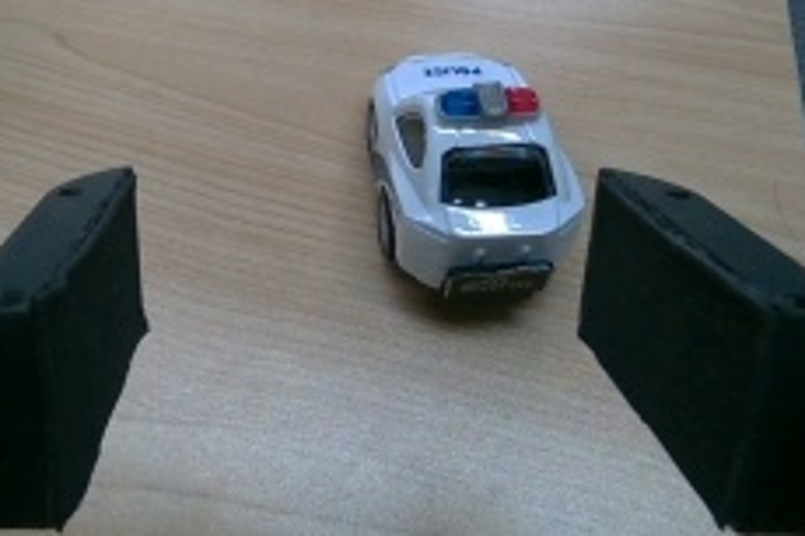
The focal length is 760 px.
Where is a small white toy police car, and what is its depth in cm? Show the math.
Pixel: (474, 173)
Opposite edges: (376, 184), (567, 165)
Apparent size = √((567 - 376)² + (184 - 165)²) = 192 px
Physical size ≈ 4.0 cm
Depth = focal length · physical size / apparent size = 760 · 4.0 / 192 = 15.8 cm
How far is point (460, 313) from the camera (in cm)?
17.1
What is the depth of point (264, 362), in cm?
16.4
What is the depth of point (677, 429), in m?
0.082
